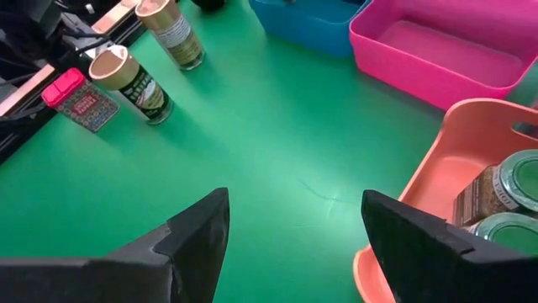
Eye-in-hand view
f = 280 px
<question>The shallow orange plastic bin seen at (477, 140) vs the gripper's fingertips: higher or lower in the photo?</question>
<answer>higher</answer>
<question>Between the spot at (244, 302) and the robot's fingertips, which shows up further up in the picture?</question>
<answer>the robot's fingertips</answer>
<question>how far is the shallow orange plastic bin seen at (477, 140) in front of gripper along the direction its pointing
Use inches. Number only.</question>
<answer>6.4</answer>
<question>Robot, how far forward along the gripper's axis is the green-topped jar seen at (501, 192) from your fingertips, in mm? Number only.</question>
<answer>64</answer>
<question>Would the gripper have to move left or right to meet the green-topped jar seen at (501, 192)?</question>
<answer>right</answer>
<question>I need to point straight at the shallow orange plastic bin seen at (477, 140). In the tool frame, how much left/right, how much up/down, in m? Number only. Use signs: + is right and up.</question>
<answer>(0.193, -0.027)</answer>
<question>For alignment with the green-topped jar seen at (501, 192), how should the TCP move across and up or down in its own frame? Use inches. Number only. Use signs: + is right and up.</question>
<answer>(5.6, -1.2)</answer>
